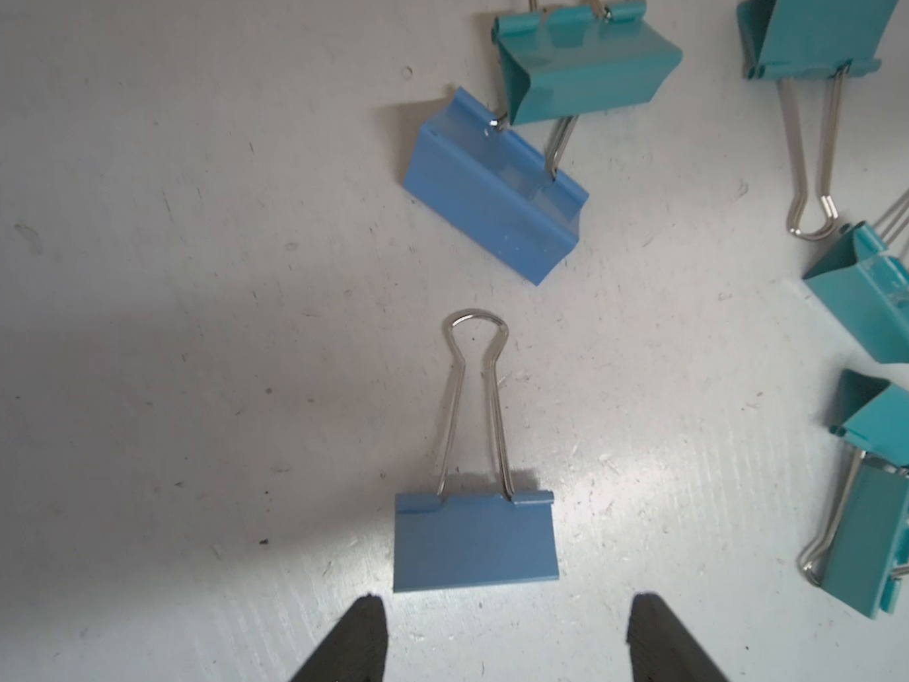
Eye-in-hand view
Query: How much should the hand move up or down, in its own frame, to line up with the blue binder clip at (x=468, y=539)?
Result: 2.3 cm down
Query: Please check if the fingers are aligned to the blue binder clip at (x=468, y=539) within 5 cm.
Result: yep
